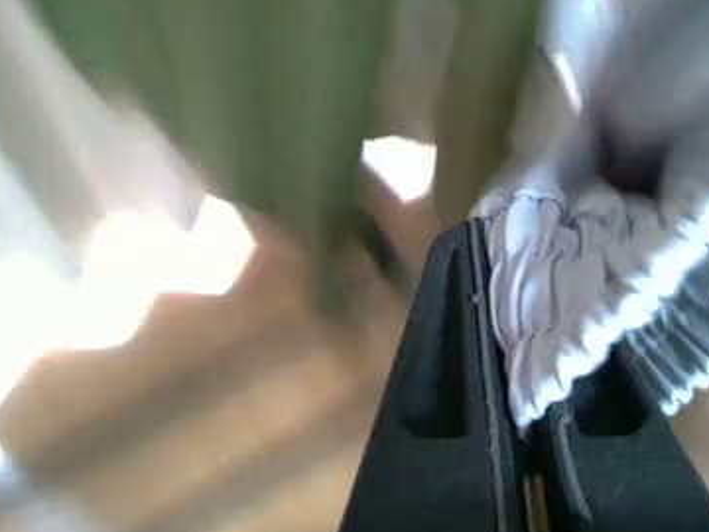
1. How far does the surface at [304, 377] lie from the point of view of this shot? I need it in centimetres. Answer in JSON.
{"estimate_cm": 92.2}
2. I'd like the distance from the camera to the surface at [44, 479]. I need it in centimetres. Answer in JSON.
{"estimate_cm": 85.1}
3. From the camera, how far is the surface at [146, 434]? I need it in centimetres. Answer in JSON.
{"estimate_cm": 88.1}
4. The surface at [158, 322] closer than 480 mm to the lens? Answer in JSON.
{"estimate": false}
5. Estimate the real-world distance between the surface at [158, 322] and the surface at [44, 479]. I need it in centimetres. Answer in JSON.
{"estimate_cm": 24.4}
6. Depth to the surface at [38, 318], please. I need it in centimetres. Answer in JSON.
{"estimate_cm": 97.4}
